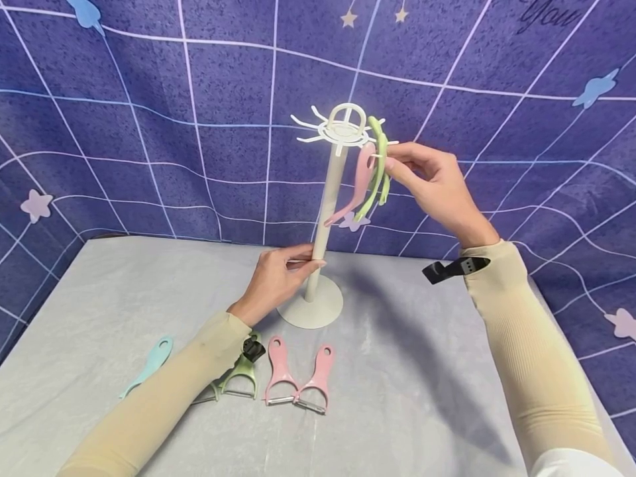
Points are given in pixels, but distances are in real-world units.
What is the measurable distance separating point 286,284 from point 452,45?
0.377 metres

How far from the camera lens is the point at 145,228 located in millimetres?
670

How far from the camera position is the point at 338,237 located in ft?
2.248

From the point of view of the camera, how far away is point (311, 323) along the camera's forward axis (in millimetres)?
593

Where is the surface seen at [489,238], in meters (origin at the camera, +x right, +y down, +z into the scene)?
(0.195, 0.000, 0.371)

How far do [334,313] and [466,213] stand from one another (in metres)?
0.339

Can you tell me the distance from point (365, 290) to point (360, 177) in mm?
383

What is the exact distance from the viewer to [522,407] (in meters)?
0.363

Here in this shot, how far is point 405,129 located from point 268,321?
0.425m

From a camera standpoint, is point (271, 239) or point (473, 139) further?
point (271, 239)

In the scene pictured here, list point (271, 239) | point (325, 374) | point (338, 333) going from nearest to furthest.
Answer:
point (325, 374), point (338, 333), point (271, 239)

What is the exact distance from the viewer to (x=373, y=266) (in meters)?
0.712

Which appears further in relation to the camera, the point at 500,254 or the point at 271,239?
the point at 271,239

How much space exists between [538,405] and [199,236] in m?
0.627

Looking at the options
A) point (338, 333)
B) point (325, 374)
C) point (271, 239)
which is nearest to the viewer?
point (325, 374)

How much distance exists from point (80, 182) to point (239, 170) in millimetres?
319

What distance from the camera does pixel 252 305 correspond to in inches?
17.24

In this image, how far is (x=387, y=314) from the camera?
24.60 inches

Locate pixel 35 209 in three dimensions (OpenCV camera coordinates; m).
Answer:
(-0.507, -0.057, 0.542)

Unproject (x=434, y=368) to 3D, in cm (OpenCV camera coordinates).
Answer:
(20.4, 25.4, 56.6)

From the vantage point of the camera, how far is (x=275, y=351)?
1.786ft

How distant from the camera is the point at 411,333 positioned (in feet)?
1.993

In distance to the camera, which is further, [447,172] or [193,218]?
[193,218]
